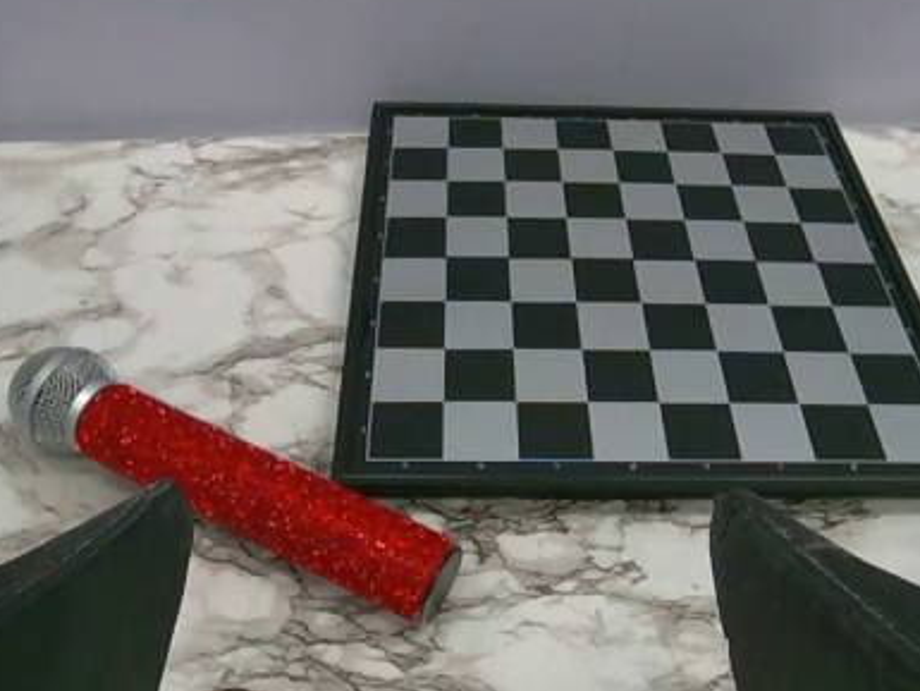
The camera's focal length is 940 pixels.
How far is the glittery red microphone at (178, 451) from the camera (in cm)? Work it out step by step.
True size ~ 22.4 cm
Endpoints: (16, 375), (451, 580)
Apparent size = sqrt((451 - 16)**2 + (580 - 375)**2) = 481 px
Depth = focal length * true size / apparent size = 940 * 22.4 / 481 = 43.8 cm
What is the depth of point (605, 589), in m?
0.42
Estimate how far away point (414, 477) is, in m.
0.43
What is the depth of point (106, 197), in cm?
59.3
